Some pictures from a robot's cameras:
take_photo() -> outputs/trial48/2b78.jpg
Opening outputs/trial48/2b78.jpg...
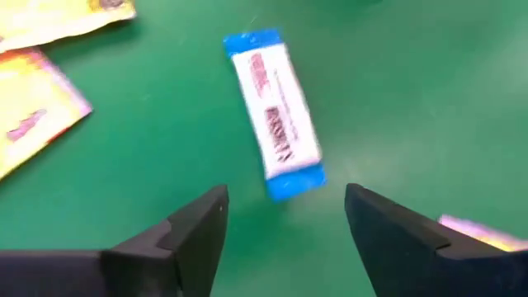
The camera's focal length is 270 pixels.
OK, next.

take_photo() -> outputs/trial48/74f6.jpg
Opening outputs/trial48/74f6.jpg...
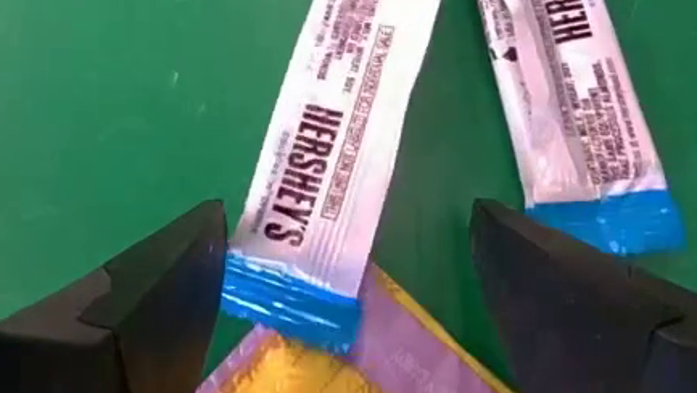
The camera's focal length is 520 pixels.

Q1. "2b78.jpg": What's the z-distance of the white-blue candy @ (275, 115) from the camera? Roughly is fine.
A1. Around 15 cm

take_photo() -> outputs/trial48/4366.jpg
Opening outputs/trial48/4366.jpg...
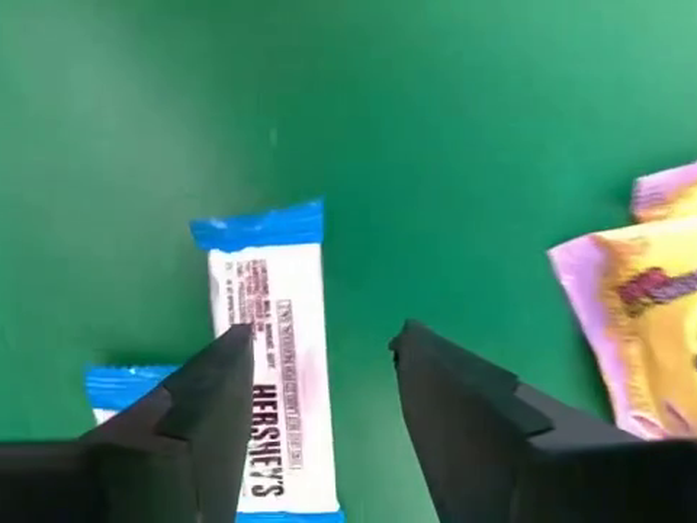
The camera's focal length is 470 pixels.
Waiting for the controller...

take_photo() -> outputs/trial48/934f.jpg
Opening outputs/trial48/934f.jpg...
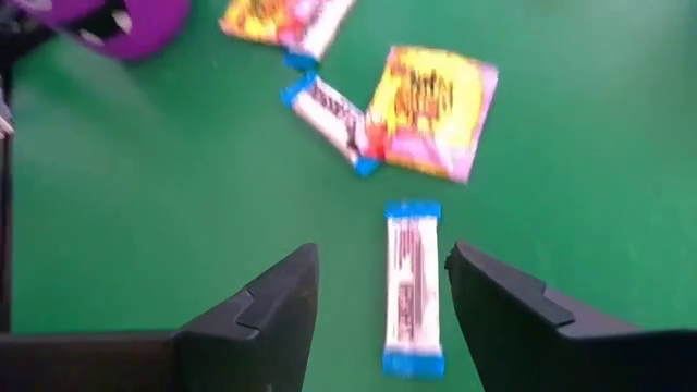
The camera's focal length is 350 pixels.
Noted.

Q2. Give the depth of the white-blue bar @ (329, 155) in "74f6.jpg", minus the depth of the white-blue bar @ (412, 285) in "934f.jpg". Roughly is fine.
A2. -8 cm

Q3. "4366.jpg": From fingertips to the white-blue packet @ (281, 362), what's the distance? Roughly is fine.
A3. Around 2 cm

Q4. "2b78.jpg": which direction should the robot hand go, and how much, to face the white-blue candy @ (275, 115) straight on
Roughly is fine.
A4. 1 cm to the left; 2 cm up

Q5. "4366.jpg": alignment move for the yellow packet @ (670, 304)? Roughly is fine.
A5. 8 cm to the right; 1 cm up

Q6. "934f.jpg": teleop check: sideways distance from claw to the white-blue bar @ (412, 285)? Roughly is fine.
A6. 2 cm to the right

